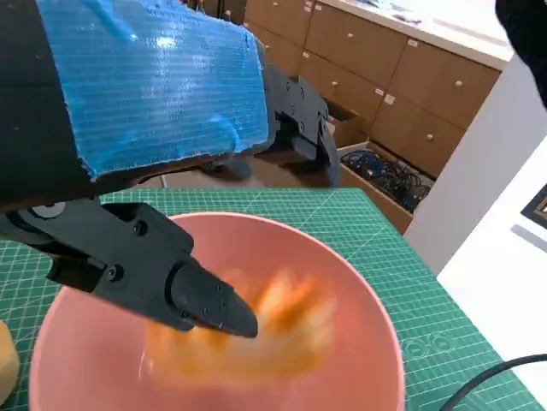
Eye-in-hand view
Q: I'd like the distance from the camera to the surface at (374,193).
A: About 151.3 centimetres
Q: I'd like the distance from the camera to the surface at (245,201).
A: About 46.1 centimetres
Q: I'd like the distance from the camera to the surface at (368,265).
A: About 41.0 centimetres
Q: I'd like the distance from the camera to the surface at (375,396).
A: About 20.3 centimetres
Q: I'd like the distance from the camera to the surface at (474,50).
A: About 133.9 centimetres
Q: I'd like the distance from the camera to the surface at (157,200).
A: About 42.2 centimetres
